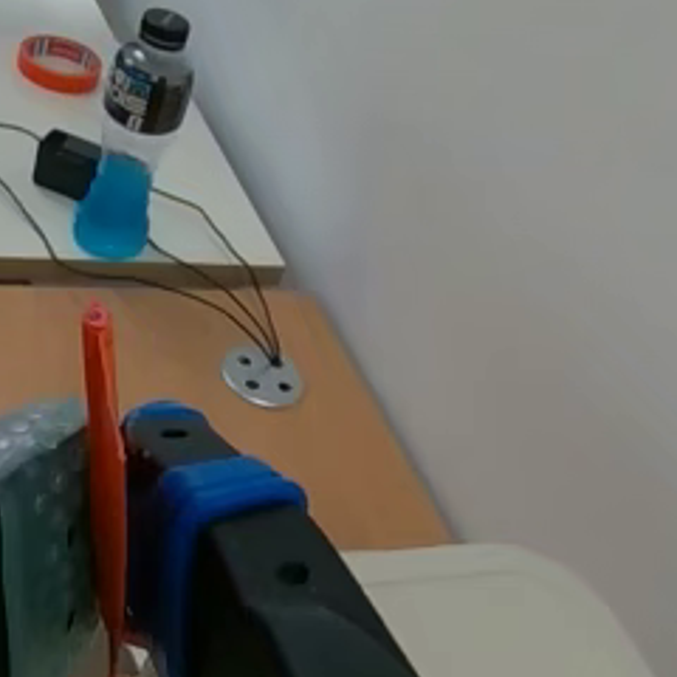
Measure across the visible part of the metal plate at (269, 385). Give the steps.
Real size ≈ 7.2 cm
Opposite edges: (223, 363), (302, 393)
Size in the image = √((302 − 223)² + (393 − 363)²) = 85 px
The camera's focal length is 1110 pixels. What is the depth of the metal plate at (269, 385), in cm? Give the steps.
Depth = focal length × real size ÷ size in the image = 1110 × 7.2 ÷ 85 = 94.0 cm
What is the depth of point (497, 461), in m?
0.827
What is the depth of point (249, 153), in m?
1.166
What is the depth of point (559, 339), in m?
0.764
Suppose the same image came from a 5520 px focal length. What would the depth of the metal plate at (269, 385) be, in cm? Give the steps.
Depth = focal length × real size ÷ size in the image = 5520 × 7.2 ÷ 85 = 467.6 cm
